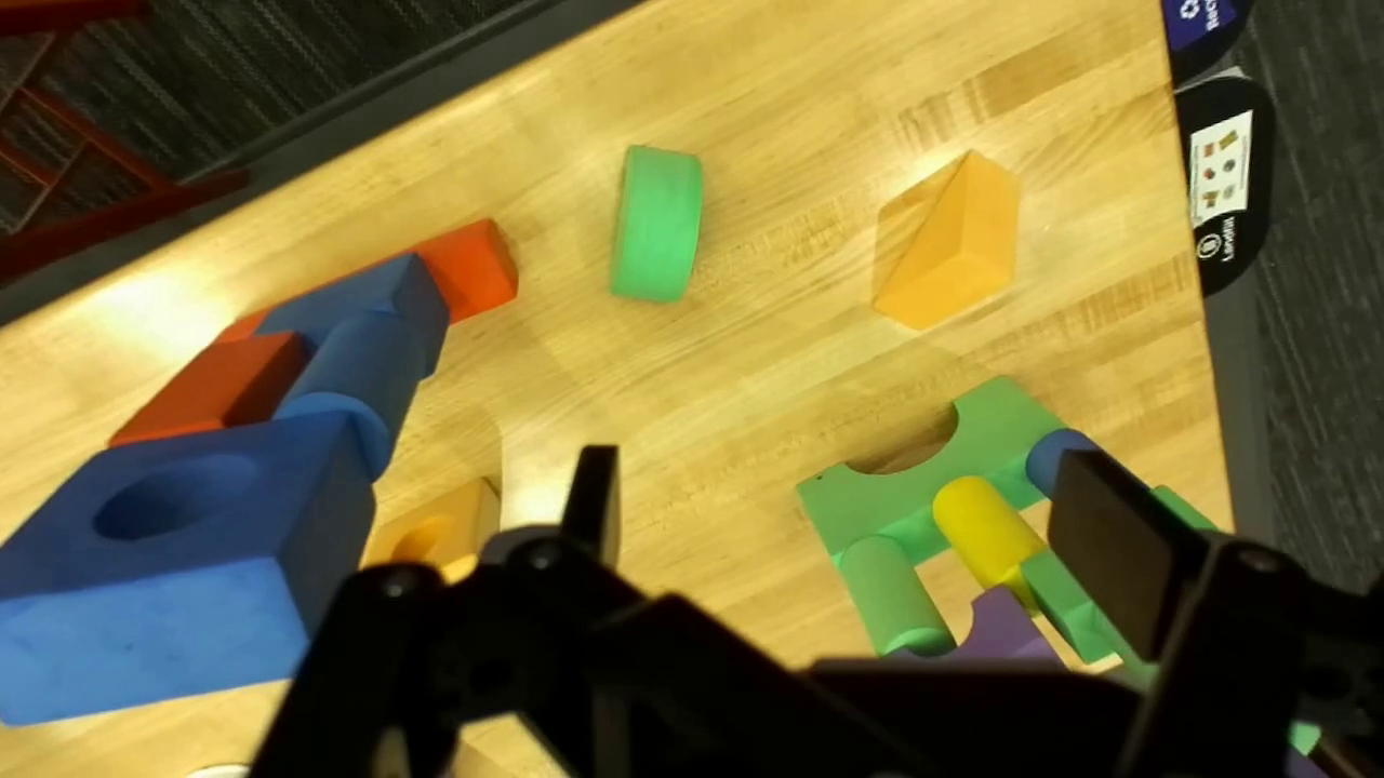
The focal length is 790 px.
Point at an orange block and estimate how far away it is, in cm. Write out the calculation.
Position in the image: (954, 271)
Endpoints: (919, 329), (1015, 177)
Apparent span = sqrt((1015 - 919)**2 + (329 - 177)**2) = 180 px
Actual span ~ 10.0 cm
Distance = focal length * actual span / apparent span = 790 * 10.0 / 180 = 43.9 cm
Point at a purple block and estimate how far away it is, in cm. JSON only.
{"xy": [1007, 639], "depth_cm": 34.9}
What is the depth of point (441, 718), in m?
0.11
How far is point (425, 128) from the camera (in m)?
0.39
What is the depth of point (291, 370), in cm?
29.7
